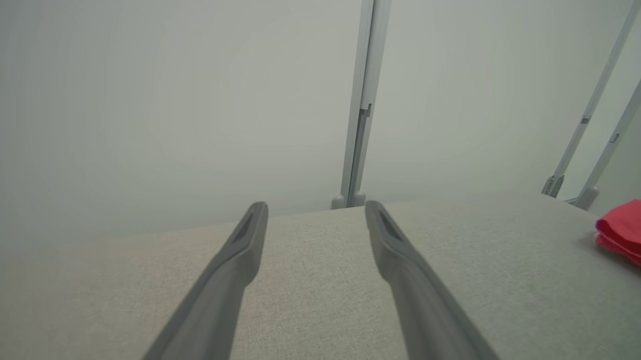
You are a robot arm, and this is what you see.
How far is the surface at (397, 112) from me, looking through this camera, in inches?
Depth: 27.9in.
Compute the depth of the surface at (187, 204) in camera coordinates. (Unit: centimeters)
60.7cm, roughly.
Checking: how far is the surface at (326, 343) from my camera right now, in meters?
That's 0.208m.
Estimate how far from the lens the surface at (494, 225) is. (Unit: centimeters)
The depth is 40.4cm.
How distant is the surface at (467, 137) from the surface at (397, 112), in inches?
I get 12.2in.
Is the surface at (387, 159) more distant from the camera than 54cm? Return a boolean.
True
